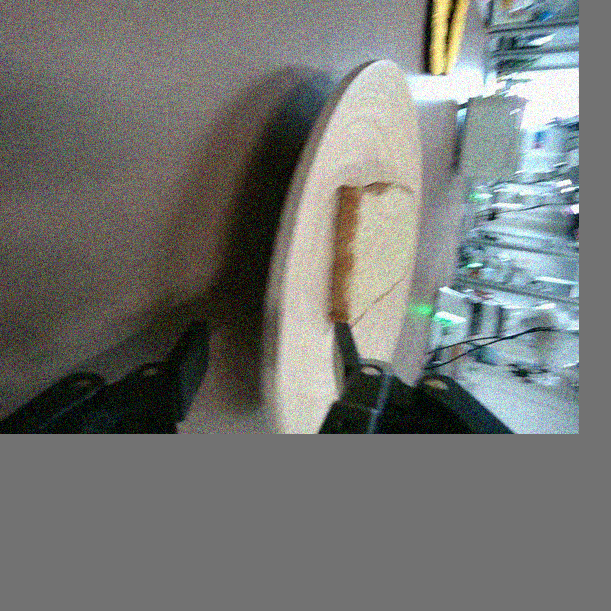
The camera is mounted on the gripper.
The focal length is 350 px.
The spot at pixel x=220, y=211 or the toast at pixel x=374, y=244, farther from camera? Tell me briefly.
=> The toast at pixel x=374, y=244 is further.
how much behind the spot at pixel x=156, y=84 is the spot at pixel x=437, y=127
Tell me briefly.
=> Something like 60.9 cm.
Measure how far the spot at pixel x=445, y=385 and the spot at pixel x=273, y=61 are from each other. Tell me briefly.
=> Around 18.0 cm, point to point.
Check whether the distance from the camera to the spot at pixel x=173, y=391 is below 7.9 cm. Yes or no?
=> No
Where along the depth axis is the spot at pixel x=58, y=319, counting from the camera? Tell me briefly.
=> Roughly 11.5 cm.
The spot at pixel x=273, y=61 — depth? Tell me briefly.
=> About 20.0 cm.
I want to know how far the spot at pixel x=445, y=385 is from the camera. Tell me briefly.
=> 10.4 cm from the camera.
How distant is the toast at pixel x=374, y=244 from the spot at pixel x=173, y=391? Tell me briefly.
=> Just about 22.9 cm.
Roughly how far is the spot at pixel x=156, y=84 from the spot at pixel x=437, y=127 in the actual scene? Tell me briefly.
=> Just about 72.4 cm.
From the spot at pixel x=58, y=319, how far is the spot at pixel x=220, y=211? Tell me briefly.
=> ~8.4 cm
